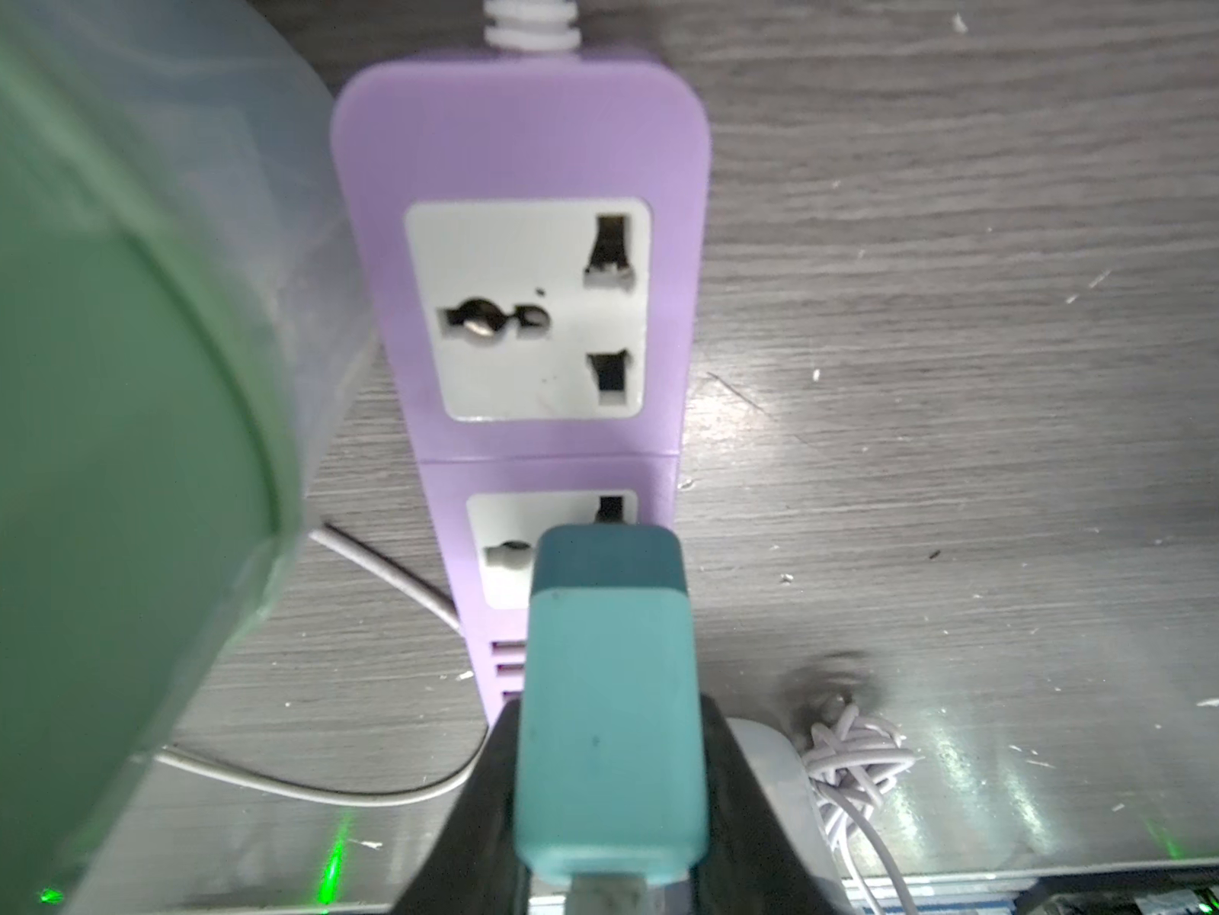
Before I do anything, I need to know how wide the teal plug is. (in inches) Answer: approximately 1.0 in
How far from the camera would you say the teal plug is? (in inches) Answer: approximately 2.7 in
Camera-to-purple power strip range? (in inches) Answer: approximately 2.4 in
